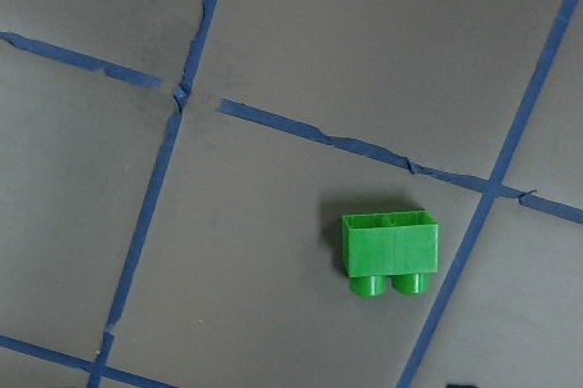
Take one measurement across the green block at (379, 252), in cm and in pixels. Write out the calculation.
Physical size ≈ 6.6 cm
Edge pixels: (342, 254), (438, 251)
Size in pixels = √((438 − 342)² + (254 − 251)²) = 96 px
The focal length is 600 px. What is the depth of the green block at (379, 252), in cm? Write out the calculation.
Distance from the camera = focal length × physical size / size in pixels = 600 × 6.6 / 96 = 41.2 cm
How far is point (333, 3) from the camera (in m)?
0.413
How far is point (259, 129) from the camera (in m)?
0.437
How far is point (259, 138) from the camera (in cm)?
43.9
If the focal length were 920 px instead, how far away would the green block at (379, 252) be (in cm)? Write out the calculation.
Distance from the camera = focal length × physical size / size in pixels = 920 × 6.6 / 96 = 63.2 cm
